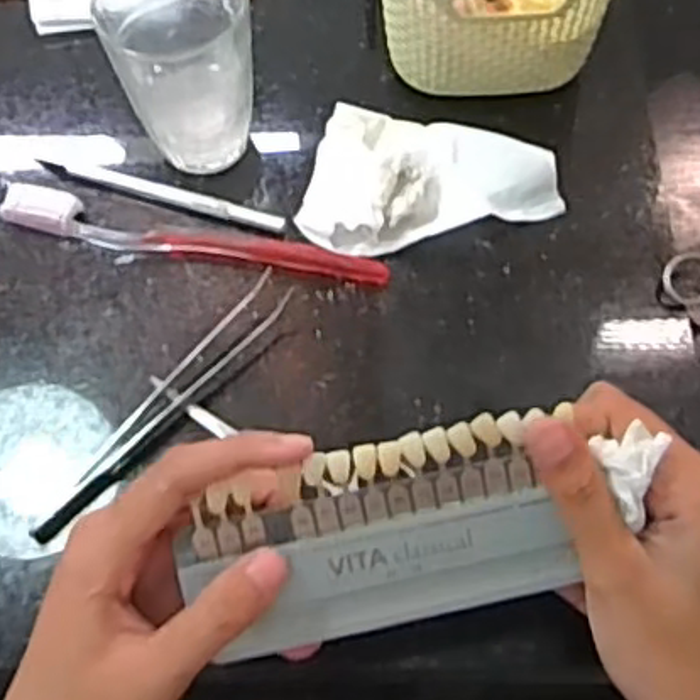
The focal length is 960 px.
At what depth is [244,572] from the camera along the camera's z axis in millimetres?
325

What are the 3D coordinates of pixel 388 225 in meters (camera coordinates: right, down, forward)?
(0.018, -0.059, 0.449)

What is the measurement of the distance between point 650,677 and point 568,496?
0.07 metres

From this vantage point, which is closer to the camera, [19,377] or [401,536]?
[401,536]

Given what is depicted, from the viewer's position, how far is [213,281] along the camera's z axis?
44.8 cm

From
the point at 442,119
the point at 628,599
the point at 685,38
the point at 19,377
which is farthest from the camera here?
the point at 685,38

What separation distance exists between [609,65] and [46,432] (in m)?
0.34

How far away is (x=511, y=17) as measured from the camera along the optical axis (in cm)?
43.7

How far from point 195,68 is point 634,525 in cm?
26.8

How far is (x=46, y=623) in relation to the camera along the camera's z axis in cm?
33.3

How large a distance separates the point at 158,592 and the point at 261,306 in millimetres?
143

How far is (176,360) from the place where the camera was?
0.43m

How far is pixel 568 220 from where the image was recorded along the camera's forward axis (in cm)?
46.0

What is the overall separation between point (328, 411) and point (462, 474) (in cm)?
10.3

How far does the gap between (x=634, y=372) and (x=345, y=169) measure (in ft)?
0.54

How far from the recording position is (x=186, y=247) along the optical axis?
0.46m

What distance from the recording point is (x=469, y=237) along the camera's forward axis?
17.93 inches

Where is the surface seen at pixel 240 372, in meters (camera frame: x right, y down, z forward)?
(-0.048, 0.010, 0.431)

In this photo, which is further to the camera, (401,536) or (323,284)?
(323,284)

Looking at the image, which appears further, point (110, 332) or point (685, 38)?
point (685, 38)

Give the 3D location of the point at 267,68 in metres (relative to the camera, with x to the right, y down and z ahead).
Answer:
(-0.044, -0.152, 0.510)

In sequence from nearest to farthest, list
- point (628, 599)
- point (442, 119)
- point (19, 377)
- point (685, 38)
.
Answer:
point (628, 599)
point (19, 377)
point (442, 119)
point (685, 38)

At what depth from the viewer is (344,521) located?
33.5 centimetres
